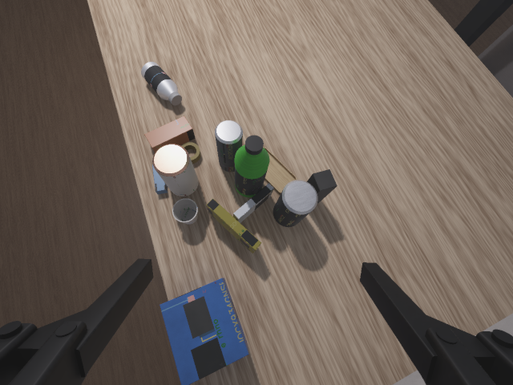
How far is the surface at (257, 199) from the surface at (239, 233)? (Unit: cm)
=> ~8.3 cm
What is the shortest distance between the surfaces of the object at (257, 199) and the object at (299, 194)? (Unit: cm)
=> ~2.1 cm
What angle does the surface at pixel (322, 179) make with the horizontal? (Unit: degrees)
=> ~0°
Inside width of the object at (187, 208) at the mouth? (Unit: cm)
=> ~4.5 cm
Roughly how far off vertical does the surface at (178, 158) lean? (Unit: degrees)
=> ~90°
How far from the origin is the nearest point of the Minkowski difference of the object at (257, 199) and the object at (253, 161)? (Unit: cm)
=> ~0.7 cm
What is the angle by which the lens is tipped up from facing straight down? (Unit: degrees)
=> ~20°
